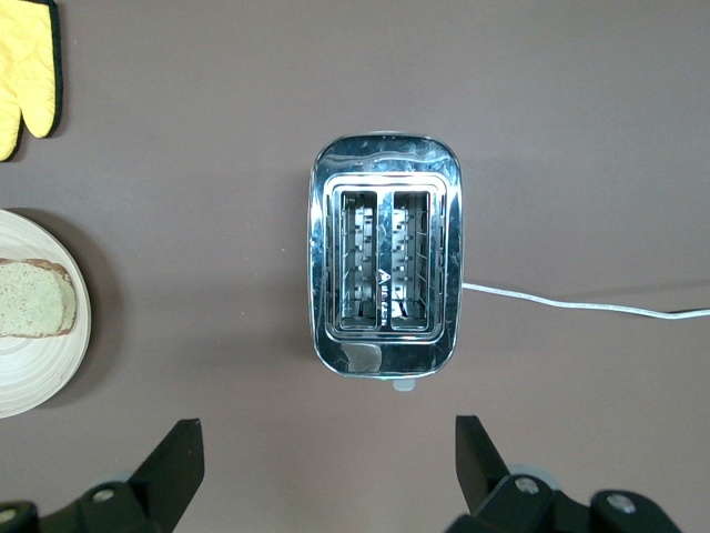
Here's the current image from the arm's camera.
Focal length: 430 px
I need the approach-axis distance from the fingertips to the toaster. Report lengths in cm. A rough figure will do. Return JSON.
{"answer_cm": 27}
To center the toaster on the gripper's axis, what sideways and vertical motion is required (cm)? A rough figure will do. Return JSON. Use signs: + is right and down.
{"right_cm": 4, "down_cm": -4}
